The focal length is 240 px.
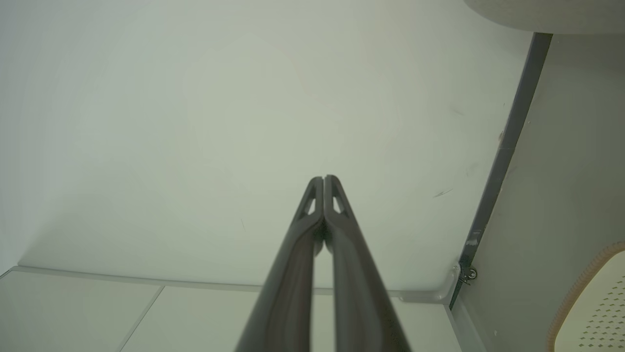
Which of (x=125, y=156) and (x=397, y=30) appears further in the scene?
(x=125, y=156)

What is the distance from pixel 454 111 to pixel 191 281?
1.00 meters

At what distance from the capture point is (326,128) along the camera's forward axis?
25.86 inches

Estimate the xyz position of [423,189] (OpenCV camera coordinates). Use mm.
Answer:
(324, -16, 725)

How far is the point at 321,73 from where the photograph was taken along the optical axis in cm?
60.3

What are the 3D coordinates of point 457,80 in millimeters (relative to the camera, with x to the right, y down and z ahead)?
(355, -284, 599)

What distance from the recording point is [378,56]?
0.57 m

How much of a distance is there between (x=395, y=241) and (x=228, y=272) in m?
0.58

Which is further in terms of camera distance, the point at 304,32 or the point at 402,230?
the point at 402,230

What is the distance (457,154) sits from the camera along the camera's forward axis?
0.68 metres

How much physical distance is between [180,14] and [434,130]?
0.68m

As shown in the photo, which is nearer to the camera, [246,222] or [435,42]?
[435,42]

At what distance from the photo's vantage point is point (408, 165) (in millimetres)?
701

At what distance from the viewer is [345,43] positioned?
0.56 meters

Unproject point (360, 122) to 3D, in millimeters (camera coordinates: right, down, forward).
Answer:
(121, -192, 649)

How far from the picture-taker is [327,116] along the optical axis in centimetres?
64.4

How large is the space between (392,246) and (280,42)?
0.66 metres

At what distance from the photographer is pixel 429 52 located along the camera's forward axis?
22.39 inches

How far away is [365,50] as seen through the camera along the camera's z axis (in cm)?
56.4

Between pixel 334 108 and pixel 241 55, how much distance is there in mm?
256

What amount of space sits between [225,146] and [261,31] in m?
0.30
